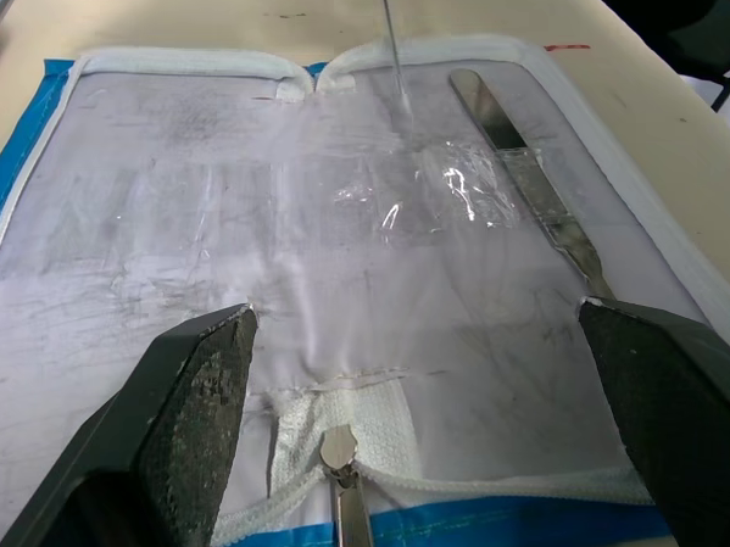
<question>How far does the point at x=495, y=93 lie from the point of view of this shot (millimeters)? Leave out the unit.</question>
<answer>177</answer>
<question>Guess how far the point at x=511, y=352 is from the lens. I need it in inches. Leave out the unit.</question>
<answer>4.1</answer>
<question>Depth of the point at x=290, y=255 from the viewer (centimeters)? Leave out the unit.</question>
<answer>12.4</answer>
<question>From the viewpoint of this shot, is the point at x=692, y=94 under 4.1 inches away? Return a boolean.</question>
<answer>False</answer>
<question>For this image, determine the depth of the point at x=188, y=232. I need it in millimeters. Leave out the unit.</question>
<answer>130</answer>
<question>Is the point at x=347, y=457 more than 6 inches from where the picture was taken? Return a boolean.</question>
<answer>False</answer>
